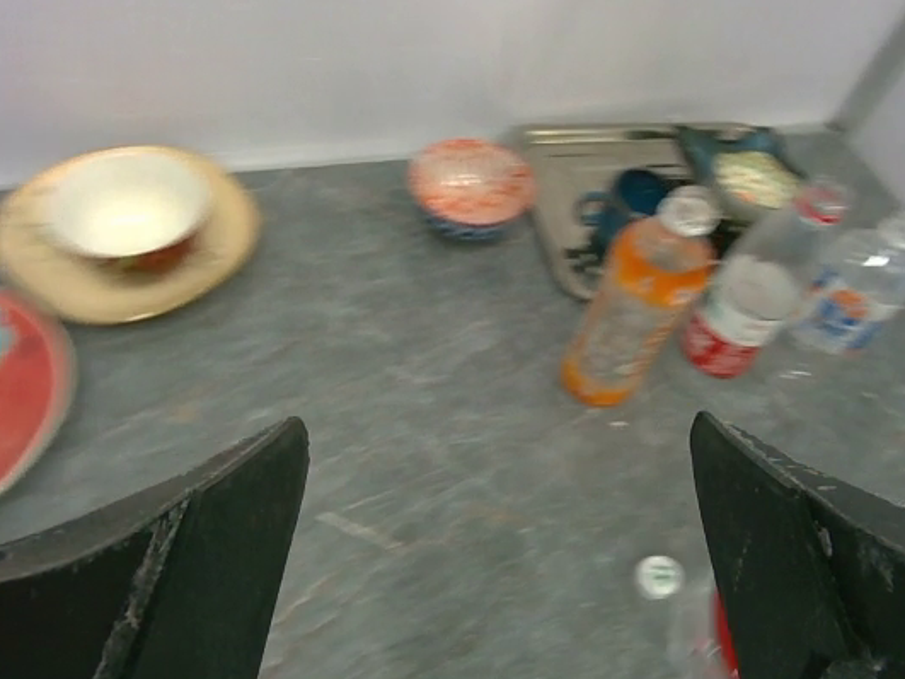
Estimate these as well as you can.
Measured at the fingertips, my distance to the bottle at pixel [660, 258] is 31.4 cm.
